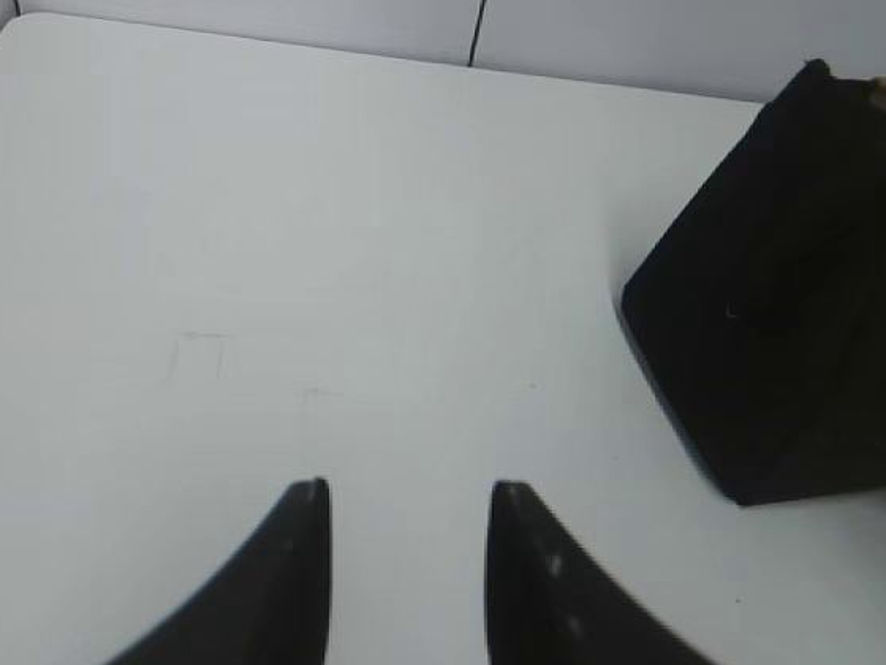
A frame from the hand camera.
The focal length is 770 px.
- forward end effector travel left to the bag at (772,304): 259mm.
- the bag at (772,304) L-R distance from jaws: 178mm right.
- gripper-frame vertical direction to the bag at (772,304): Down.
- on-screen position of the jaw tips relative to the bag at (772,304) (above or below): Below.
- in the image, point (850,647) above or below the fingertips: Below.
